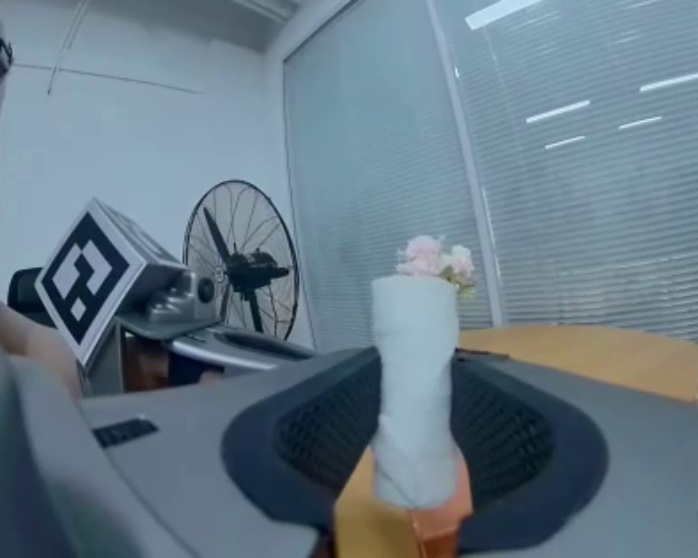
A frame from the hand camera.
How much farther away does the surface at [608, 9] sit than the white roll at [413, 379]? 17 centimeters
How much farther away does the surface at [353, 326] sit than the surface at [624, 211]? 91 centimeters
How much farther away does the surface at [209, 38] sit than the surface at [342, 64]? 30 centimeters
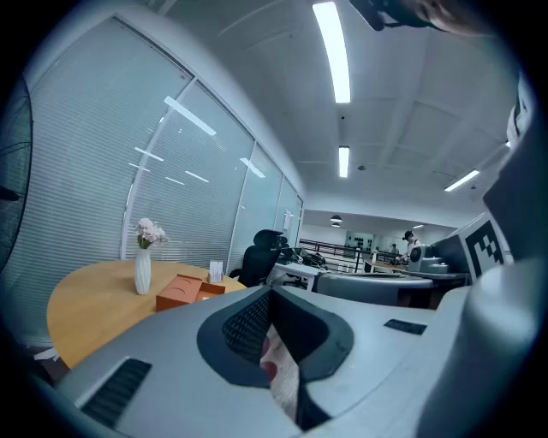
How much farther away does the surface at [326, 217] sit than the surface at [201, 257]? 362 centimeters
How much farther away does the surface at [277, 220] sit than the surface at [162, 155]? 200 centimeters
